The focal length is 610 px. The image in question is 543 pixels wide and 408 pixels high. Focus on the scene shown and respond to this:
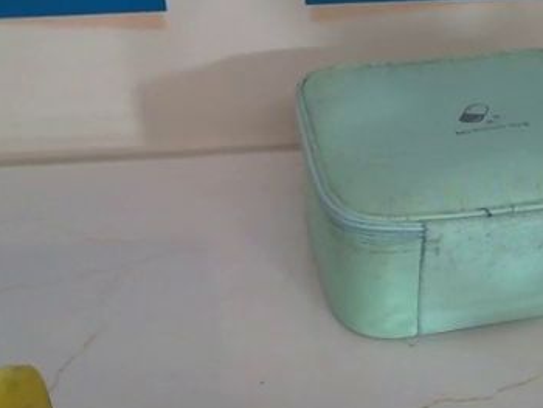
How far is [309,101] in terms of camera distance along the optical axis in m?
0.456

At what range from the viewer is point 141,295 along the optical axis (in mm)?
434

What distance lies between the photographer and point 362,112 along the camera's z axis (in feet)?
1.431

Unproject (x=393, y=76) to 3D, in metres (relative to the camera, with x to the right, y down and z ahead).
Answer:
(0.099, -0.104, 0.486)

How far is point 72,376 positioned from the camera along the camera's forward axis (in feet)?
1.252

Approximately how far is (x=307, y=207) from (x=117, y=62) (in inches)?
10.43

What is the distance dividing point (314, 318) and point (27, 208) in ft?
0.919

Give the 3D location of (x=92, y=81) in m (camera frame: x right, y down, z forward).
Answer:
(-0.168, -0.117, 0.595)

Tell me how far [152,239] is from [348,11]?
266 mm

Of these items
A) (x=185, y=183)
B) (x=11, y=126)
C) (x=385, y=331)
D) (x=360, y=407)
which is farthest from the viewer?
(x=11, y=126)

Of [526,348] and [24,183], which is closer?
[526,348]

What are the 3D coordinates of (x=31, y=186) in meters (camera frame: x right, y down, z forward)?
(-0.211, -0.016, 0.568)

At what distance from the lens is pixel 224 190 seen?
1.759 ft

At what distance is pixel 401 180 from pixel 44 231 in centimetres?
29.9

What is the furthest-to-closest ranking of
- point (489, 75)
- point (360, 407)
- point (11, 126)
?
point (11, 126) > point (489, 75) > point (360, 407)

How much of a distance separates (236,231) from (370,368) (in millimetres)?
168

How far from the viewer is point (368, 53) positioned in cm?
56.9

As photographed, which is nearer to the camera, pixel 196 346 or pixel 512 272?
pixel 512 272

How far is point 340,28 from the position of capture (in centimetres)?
55.7

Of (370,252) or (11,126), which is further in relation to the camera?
(11,126)

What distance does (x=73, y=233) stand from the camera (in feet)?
1.650

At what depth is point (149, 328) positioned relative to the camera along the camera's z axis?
408mm

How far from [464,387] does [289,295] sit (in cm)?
13.1
